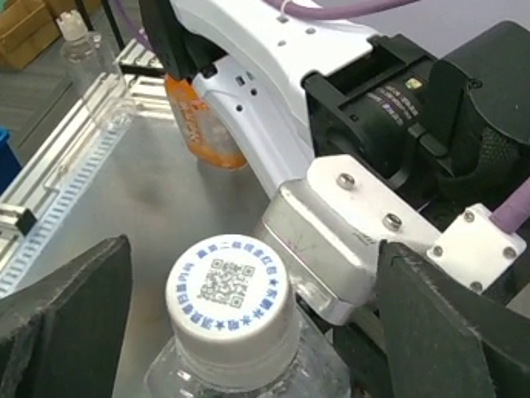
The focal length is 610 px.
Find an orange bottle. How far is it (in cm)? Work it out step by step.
Position in the image: (207, 136)
Opposite edges: (165, 85), (231, 169)
Size in pixels = √((231 − 165)² + (169 − 85)²) = 107 px
Real size ≈ 14.2 cm
Depth = focal length × real size ÷ size in pixels = 610 × 14.2 ÷ 107 = 81.0 cm
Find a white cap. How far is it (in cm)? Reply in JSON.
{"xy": [231, 301], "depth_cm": 13.3}
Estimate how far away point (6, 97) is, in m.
2.438
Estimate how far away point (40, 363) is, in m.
0.089
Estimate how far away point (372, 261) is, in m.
0.168
